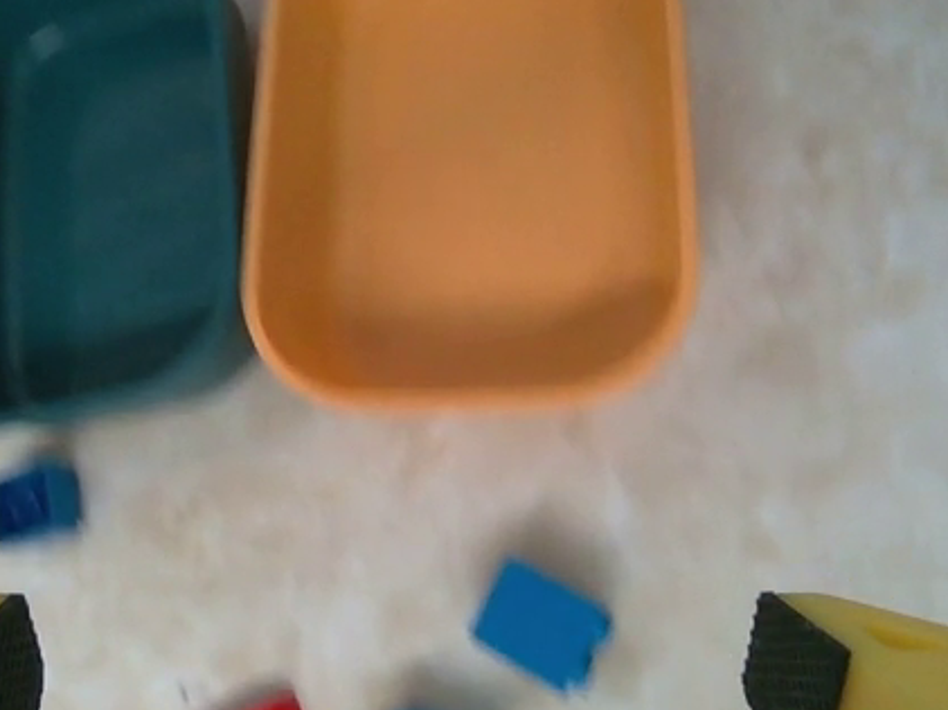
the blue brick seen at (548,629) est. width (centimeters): 4.0
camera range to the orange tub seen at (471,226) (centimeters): 38.6
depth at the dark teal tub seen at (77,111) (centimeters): 46.6
